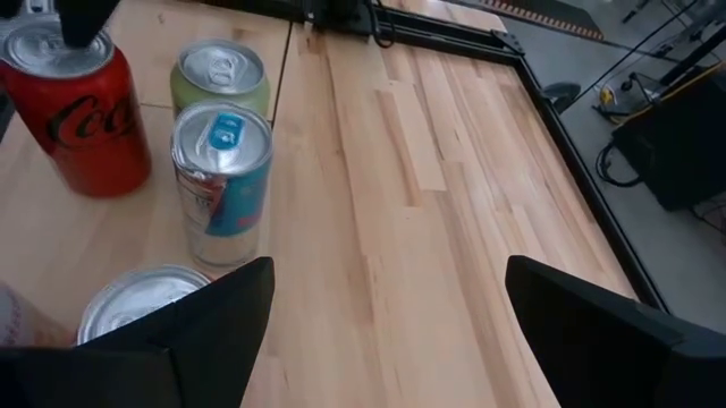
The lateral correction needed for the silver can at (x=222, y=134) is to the left.
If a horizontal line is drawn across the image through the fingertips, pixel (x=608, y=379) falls below it.
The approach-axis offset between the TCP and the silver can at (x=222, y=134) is 4.1 inches.
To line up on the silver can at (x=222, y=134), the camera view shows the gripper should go up.
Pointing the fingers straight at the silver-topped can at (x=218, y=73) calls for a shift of 4.0 inches left and 2.1 inches up.
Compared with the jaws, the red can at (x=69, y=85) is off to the left.
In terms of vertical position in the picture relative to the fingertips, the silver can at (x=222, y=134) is further up.
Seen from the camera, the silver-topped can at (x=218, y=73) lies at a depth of 9.3 inches.
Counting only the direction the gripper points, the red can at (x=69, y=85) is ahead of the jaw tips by 4.7 inches.
